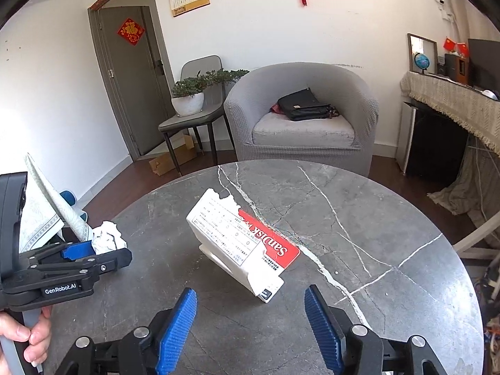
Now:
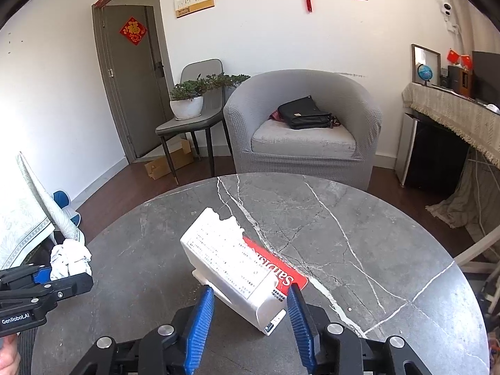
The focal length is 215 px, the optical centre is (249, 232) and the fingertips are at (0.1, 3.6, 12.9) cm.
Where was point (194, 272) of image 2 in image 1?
[201, 247]
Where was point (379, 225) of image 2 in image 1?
[366, 201]
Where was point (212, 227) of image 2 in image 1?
[213, 205]
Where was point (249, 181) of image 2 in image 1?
[247, 167]
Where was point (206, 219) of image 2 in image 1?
[208, 198]
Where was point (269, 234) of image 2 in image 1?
[263, 211]
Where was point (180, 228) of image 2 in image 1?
[184, 210]
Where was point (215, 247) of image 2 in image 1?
[215, 222]
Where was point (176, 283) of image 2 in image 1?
[182, 256]
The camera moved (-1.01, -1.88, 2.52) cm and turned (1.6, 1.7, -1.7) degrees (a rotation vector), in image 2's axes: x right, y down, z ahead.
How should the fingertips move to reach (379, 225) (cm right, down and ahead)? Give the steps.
Match in image 1: (366, 201)
Lens distortion: too large to triangulate
Depth by eye: about 20.9 cm
Right of the camera: about 14.5 cm
Down from the camera: about -0.8 cm
From the fingertips = (right, down, depth) - fingertips = (14.5, -0.8, 20.9) - (0.1, 3.6, 12.9) = (14.4, -4.4, 8.0) cm
Would the fingertips close on that exact spot? no
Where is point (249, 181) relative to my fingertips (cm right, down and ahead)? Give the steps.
Match in image 1: (247, 167)
Lens distortion: small
Without the rotation = (247, 167) rotated by (-1.6, -1.7, 1.7) degrees = (242, 173)
Disparity in y = 173 - 181 = -8 px, too small to triangulate
Depth by eye: about 30.4 cm
Right of the camera: about -0.1 cm
Down from the camera: about -7.5 cm
From the fingertips = (right, down, depth) - fingertips = (-0.1, -7.5, 30.4) - (0.1, 3.6, 12.9) = (-0.2, -11.1, 17.5) cm
Would the fingertips close on that exact spot? no
